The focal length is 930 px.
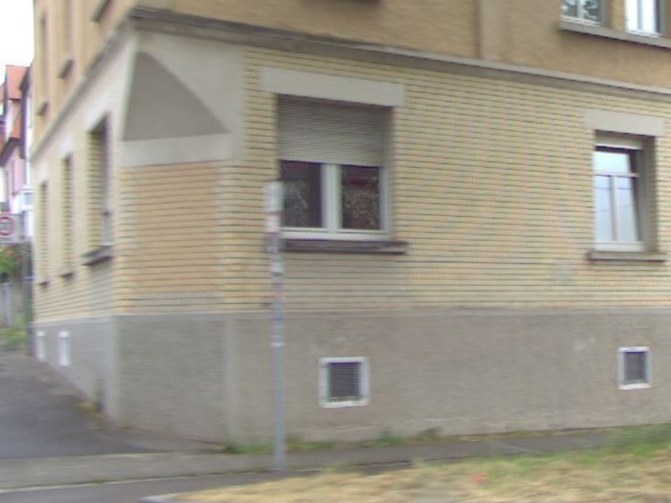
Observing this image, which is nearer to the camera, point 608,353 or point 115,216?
point 115,216

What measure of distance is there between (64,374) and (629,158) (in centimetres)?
1073

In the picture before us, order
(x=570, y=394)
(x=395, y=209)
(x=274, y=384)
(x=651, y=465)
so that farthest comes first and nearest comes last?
1. (x=570, y=394)
2. (x=395, y=209)
3. (x=274, y=384)
4. (x=651, y=465)

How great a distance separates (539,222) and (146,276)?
18.3 ft

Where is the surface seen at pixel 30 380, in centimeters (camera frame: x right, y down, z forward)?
(-478, 198, 1537)

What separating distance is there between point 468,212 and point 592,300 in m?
2.48

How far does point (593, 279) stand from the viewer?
1387 centimetres

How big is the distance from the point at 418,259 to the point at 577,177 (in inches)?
119

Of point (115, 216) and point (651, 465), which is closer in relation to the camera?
point (651, 465)

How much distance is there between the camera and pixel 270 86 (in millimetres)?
11997

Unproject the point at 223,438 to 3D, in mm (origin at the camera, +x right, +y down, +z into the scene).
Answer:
(-1321, 2153, 11238)

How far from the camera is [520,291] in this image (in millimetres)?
13341

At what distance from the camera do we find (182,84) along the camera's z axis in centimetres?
1156

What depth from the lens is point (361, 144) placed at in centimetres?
1263

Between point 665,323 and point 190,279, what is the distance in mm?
7527

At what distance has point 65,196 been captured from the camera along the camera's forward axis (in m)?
16.7

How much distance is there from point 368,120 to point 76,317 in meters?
5.29

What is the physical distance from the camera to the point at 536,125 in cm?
1358

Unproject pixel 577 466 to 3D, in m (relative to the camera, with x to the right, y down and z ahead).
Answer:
(1.92, 1.64, 7.16)

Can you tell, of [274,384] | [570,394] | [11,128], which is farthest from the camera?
[11,128]

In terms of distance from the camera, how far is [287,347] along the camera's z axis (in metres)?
11.8

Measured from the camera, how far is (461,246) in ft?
42.6

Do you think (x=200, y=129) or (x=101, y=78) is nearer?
(x=200, y=129)
